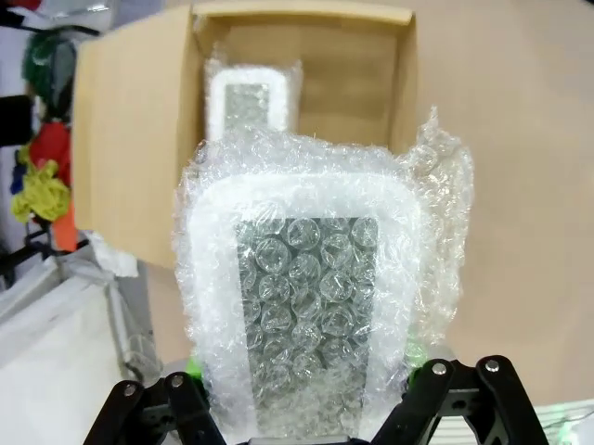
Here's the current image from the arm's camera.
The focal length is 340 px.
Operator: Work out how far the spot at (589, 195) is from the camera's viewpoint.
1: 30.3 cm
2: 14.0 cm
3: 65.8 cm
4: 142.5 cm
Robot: 1
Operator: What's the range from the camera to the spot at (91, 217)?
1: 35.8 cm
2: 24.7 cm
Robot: 1
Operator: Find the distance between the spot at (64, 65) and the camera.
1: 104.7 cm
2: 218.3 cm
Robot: 1
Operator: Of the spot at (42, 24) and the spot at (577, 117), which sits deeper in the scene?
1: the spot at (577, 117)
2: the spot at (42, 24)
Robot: 2
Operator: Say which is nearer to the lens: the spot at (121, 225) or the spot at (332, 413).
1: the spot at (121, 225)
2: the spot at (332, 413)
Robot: 2
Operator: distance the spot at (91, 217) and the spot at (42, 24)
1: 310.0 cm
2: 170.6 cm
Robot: 2
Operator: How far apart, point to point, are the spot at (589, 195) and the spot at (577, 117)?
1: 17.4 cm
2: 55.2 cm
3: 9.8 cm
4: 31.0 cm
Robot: 3
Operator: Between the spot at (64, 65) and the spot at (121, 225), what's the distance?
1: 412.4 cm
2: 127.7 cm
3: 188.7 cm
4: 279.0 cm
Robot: 2
